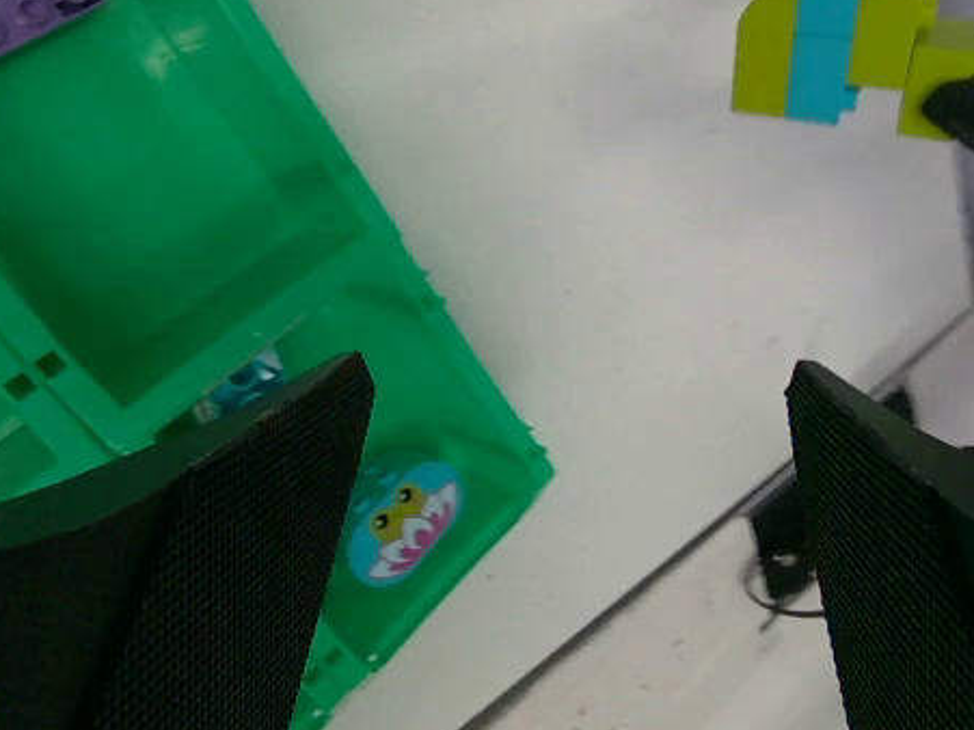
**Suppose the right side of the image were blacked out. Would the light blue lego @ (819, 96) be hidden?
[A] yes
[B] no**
[A] yes

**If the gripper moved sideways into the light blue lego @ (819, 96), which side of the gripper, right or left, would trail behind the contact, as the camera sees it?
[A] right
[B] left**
[B] left

